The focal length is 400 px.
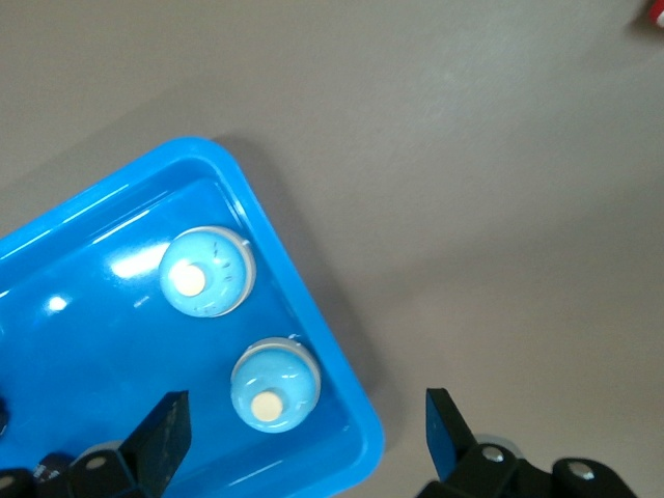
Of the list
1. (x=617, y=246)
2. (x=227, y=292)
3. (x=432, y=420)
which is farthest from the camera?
(x=617, y=246)

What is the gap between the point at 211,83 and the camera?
0.916 feet

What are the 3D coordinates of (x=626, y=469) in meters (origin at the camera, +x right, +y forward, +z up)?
(0.218, 0.297, -0.163)

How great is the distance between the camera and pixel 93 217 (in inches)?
10.46

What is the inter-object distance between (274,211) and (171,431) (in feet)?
0.588

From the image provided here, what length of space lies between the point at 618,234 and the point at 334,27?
0.797 feet

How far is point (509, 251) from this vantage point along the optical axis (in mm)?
282

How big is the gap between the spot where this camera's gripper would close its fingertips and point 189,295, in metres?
0.118

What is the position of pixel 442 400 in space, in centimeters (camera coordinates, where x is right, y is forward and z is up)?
(3.7, 13.5, -5.1)

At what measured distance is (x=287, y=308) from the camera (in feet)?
0.948

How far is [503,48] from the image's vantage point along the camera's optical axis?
0.876 feet

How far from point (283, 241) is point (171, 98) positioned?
0.128m

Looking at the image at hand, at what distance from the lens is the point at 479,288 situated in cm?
28.7

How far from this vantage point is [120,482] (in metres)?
0.094

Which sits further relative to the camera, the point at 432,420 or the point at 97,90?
the point at 97,90

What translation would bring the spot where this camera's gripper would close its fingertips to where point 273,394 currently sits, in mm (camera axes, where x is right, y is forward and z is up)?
(-28, 88, -31)

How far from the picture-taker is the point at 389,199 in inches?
11.10

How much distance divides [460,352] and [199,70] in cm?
27.4

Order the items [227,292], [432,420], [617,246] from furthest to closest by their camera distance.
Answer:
[617,246] > [227,292] > [432,420]

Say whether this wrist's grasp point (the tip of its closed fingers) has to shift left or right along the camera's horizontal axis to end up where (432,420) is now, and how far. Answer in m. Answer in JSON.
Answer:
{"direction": "right", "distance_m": 0.045}

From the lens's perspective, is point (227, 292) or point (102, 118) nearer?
point (227, 292)

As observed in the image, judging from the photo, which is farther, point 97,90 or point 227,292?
point 97,90

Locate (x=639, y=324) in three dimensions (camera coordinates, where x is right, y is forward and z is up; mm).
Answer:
(218, 284, -53)

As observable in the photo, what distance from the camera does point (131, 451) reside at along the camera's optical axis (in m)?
0.113

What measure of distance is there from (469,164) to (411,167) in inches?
1.57

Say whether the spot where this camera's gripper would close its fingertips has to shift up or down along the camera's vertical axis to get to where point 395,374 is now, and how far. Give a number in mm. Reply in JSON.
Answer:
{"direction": "down", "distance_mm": 32}

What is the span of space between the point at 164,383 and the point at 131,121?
19.4 centimetres
